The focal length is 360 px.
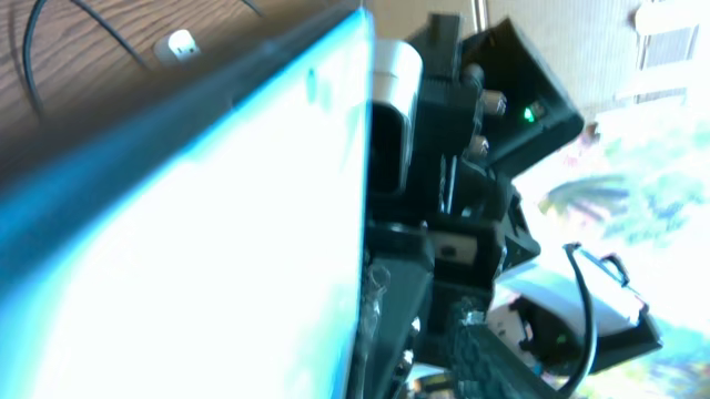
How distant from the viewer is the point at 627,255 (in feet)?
3.90

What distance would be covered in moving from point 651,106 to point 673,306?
3.092 ft

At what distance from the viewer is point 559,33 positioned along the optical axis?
74.8 cm

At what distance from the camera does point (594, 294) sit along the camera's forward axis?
1.009 feet

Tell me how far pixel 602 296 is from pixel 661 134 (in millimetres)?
835

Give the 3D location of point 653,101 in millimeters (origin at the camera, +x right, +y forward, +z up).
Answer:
(698, 835, 233)

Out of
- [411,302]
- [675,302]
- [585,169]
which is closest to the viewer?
[411,302]

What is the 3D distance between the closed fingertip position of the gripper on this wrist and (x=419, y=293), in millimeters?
32

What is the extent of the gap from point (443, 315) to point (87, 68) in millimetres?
391

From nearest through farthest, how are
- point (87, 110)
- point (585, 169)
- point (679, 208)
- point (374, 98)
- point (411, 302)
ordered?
1. point (374, 98)
2. point (411, 302)
3. point (87, 110)
4. point (585, 169)
5. point (679, 208)

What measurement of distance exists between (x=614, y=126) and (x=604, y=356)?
742 millimetres

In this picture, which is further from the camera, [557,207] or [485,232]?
[557,207]

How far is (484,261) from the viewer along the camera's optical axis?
14.1 centimetres

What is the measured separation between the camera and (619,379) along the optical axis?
1747 mm

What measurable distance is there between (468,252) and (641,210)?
1.22 meters

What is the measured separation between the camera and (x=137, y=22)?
0.42 m

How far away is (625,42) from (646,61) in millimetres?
75

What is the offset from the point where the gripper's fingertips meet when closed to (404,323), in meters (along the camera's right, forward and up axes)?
(0.016, 0.016, -0.004)

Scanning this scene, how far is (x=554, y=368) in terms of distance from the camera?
14.87 inches

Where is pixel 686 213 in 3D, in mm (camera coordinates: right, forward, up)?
(977, 1056, -37)

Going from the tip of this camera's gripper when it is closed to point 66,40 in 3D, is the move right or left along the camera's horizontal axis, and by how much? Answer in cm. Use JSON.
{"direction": "left", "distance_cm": 26.5}

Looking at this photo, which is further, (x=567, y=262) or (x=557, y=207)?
(x=557, y=207)

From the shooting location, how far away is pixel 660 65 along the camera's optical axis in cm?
78.1

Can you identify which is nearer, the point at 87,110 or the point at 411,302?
the point at 411,302

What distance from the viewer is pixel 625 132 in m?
0.89

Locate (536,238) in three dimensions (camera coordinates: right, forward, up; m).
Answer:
(0.126, 0.252, -0.027)

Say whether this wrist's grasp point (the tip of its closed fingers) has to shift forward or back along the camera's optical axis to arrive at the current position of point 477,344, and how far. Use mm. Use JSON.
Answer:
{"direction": "back", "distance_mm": 25}
